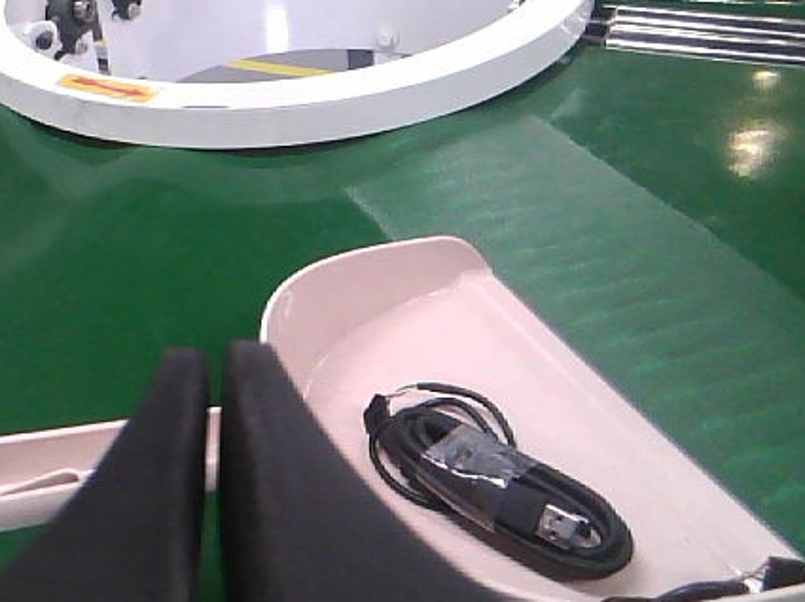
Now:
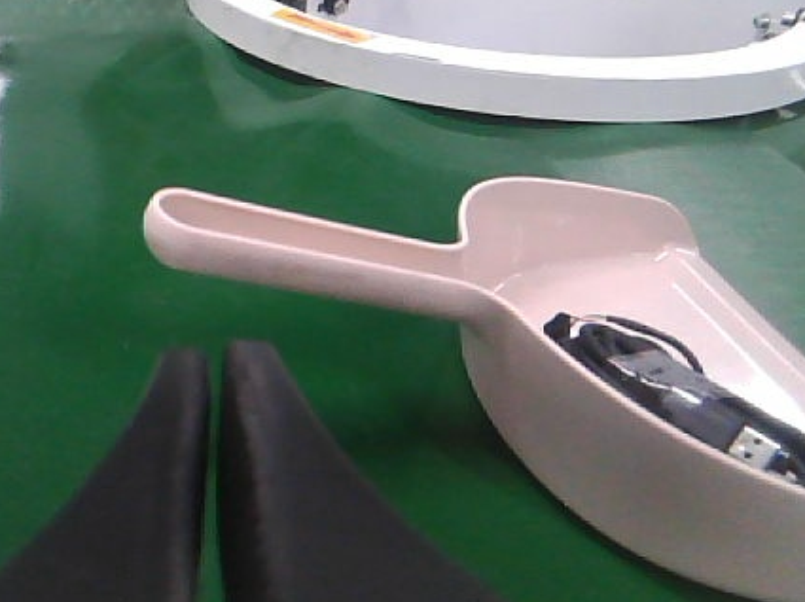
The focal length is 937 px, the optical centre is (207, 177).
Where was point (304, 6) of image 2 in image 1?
[96, 21]
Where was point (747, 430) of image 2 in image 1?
[549, 507]
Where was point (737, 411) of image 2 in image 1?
[539, 477]
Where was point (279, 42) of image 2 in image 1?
[70, 111]
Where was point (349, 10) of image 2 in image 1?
[143, 12]
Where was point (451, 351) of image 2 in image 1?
hidden
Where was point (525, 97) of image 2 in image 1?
[315, 123]
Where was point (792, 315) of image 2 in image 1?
[579, 322]
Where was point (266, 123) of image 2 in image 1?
[73, 210]
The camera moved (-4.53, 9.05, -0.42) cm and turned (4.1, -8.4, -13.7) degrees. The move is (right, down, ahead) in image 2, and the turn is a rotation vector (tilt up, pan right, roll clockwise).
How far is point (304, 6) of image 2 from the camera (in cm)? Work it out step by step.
Same point in image 1: (96, 21)
Lens distortion: small
With the camera's turn undone = (96, 21) rotated by (-4.1, 8.4, 13.7) degrees = (265, 84)
Disparity in y = 84 - 6 = 78 px
Pixels from centre = 84 - 177 = -93 px
Depth = (focal length * move down - pixels from centre * move ahead) / disparity = (937 * 9.05 - (-93) * (-0.42)) / 78 = (8479.85 - 39.06) / 78 = 8440.79 / 78 = 108.2 cm
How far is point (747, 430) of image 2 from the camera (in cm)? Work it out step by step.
Same point in image 1: (549, 507)
Lens distortion: small
With the camera's turn undone = (549, 507) rotated by (-4.1, 8.4, 13.7) degrees = (620, 704)
Disparity in y = 704 - 430 = 274 px
Pixels from centre = 704 - 177 = 527 px
Depth = (focal length * move down - pixels from centre * move ahead) / disparity = (937 * 9.05 - 527 * (-0.42)) / 274 = (8479.85 - (-221.34)) / 274 = 8701.19 / 274 = 31.8 cm
